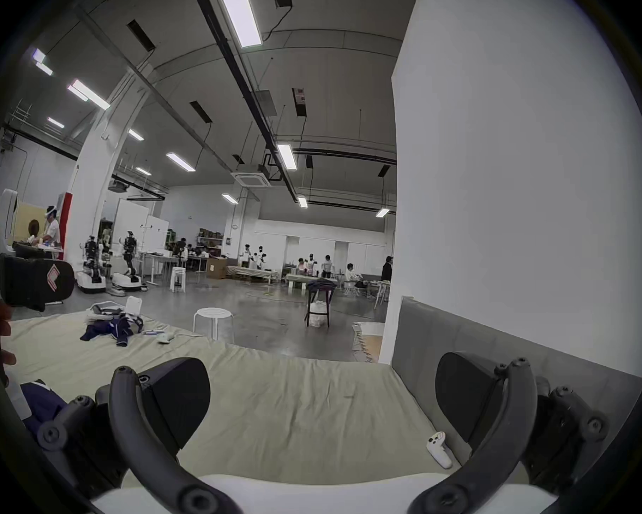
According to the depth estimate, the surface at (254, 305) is 4.07 m from the camera.
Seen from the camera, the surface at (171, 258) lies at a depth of 4.25 m.
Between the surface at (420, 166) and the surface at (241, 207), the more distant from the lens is the surface at (241, 207).
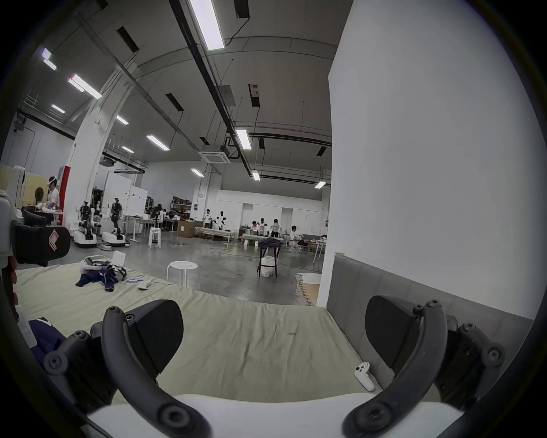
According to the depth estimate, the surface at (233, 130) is 4.30 m from the camera.
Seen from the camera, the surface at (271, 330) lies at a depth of 0.67 m.
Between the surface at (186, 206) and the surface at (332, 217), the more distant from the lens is the surface at (186, 206).
